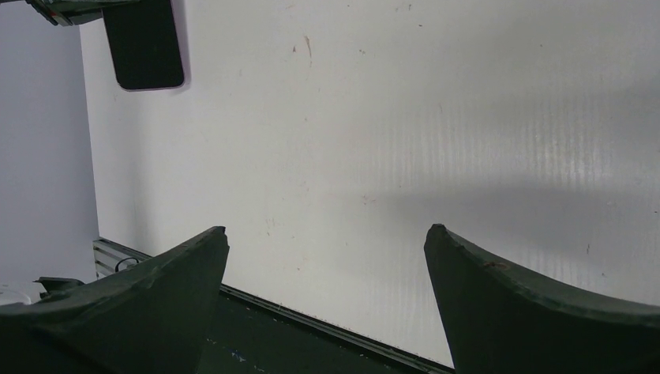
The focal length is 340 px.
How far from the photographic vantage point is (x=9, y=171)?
2.065ft

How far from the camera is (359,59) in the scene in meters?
0.247

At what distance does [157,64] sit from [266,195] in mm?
219

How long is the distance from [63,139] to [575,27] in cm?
84.2

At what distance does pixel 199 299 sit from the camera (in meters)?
0.116

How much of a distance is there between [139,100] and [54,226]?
0.386m

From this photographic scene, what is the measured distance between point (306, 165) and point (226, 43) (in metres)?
0.167

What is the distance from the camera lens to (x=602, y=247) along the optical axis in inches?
6.46

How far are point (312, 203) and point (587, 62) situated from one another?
0.203m

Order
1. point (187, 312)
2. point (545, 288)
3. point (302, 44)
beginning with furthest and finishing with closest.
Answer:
point (302, 44) → point (187, 312) → point (545, 288)

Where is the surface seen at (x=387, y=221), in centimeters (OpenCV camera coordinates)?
(4.1, 2.5, 24.4)

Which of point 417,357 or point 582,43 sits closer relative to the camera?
point 582,43

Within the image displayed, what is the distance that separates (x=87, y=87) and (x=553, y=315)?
2.755ft

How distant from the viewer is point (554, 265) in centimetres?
17.8

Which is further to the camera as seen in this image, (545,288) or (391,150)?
(391,150)

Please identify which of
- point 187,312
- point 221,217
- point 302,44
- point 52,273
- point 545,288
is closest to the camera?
point 545,288

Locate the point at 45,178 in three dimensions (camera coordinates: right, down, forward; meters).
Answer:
(-0.565, -0.017, 0.668)

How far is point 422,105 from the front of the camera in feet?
0.718

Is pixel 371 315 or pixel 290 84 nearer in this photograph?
pixel 371 315

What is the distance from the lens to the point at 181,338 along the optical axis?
10.2 cm

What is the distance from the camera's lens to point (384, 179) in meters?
0.242

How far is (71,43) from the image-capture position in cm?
68.8

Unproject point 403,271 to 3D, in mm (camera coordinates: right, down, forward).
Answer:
(52, 59, 238)
